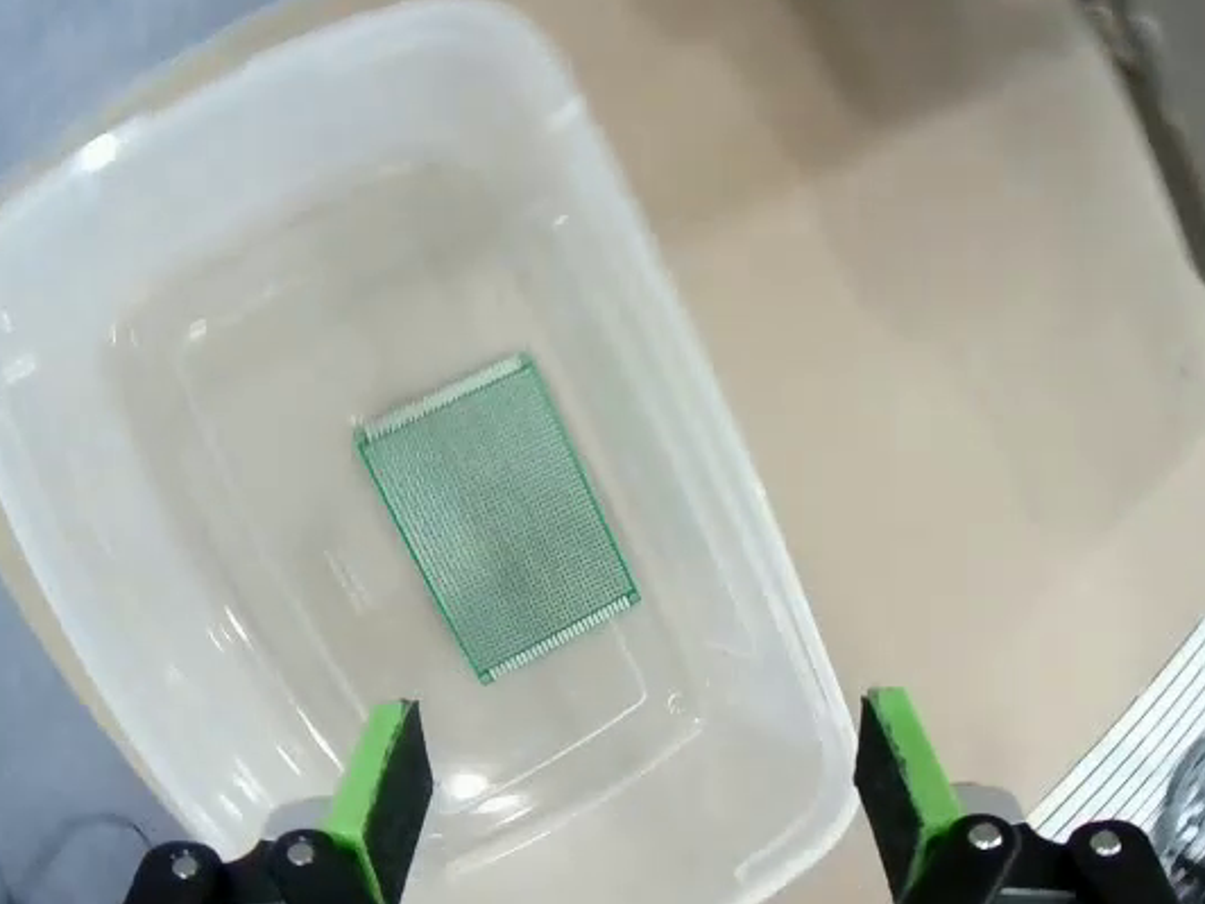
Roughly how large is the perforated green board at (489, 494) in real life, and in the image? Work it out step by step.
True span ~ 12.0 cm
Edge pixels: (437, 390), (563, 641)
Span in the image = sqrt((563 - 437)**2 + (641 - 390)**2) = 281 px
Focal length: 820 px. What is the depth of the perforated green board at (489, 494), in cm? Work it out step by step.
Depth = focal length * true span / span in the image = 820 * 12.0 / 281 = 35.0 cm
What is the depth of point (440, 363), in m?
0.323
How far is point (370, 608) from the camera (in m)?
0.324
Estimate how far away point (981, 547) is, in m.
0.423
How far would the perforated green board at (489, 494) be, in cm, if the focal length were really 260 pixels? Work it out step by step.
Depth = focal length * true span / span in the image = 260 * 12.0 / 281 = 11.1 cm
